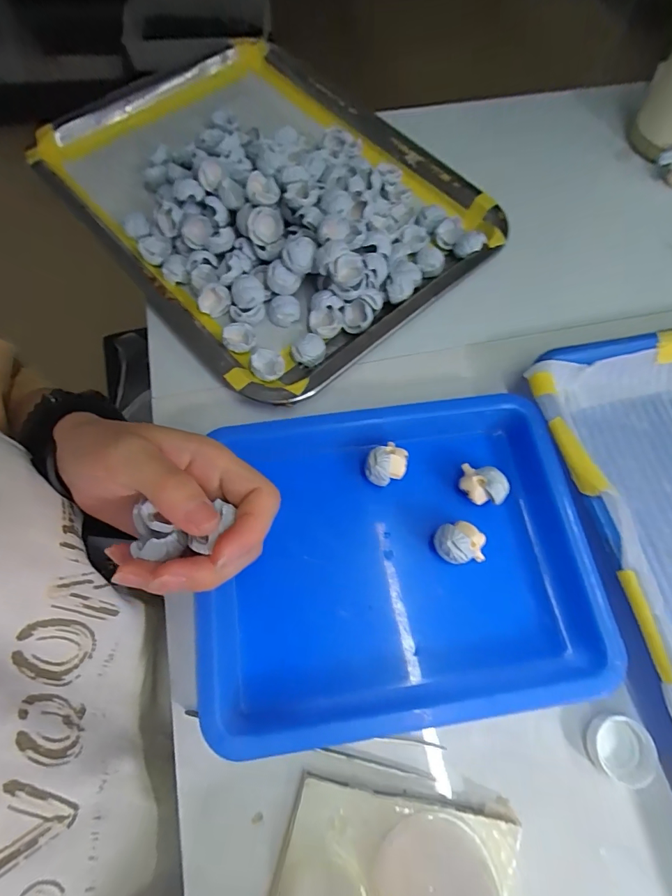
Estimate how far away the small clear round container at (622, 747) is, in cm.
22.9
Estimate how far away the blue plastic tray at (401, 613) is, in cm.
25.7
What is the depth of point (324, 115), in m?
0.328
